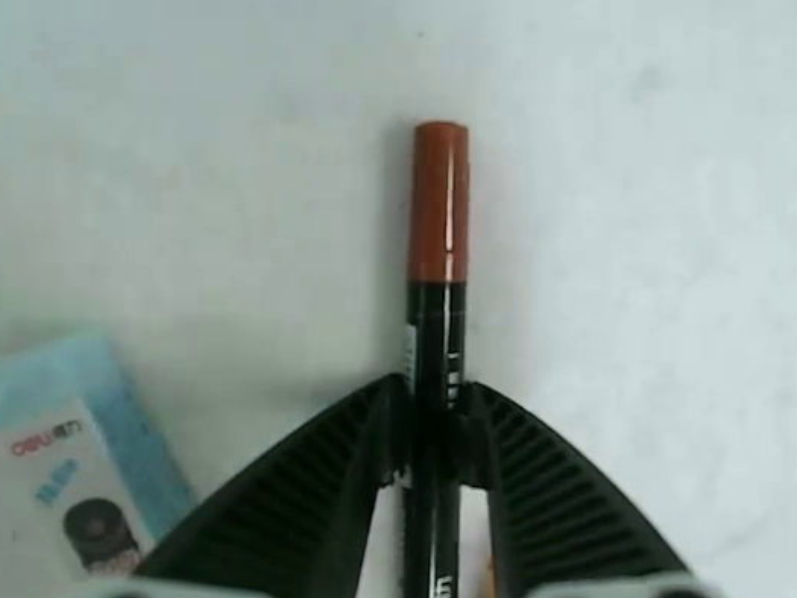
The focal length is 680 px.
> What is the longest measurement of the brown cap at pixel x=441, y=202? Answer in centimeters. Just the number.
2.9
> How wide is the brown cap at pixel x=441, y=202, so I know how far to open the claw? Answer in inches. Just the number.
0.4
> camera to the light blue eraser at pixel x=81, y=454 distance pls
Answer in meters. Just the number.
0.116
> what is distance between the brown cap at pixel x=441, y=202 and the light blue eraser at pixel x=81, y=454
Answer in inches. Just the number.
3.0
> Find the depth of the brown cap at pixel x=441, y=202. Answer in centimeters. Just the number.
12.5
